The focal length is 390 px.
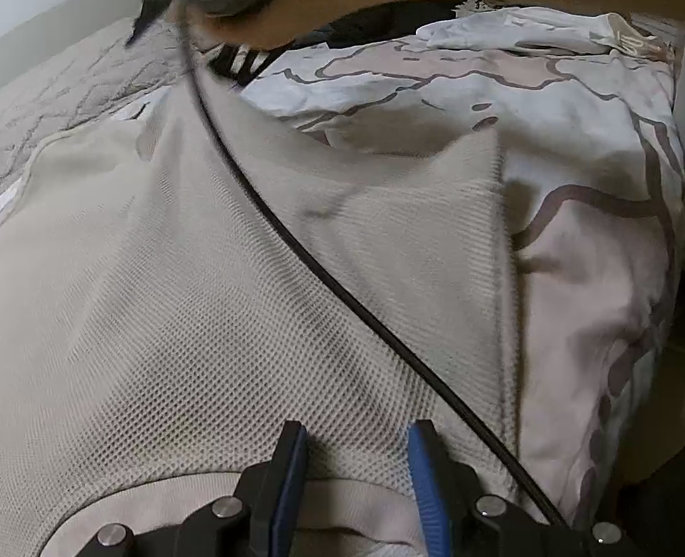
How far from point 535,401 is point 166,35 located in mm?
1021

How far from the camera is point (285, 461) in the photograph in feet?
0.295

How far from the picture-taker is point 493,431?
107mm

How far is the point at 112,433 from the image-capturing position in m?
0.118

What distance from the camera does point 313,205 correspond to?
7.93 inches

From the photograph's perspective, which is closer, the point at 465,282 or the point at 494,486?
the point at 494,486

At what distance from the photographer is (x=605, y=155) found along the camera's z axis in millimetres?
195

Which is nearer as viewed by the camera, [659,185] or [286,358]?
[286,358]

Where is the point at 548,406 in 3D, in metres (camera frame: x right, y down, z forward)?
(0.068, 0.040, 0.110)

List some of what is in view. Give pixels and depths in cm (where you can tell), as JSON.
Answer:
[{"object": "thin black cable", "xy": [333, 288]}, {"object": "duvet", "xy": [599, 231], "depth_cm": 15.5}]

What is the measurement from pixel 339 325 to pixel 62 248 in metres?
0.249

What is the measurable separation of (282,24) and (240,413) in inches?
7.13

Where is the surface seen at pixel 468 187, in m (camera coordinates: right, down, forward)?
(0.060, -0.045, 0.180)

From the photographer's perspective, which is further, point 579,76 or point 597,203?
point 579,76

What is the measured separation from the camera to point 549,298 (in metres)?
0.139

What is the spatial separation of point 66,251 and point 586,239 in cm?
33.5

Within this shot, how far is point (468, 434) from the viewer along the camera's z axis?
0.108 metres

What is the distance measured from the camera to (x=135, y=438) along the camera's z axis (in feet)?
0.381
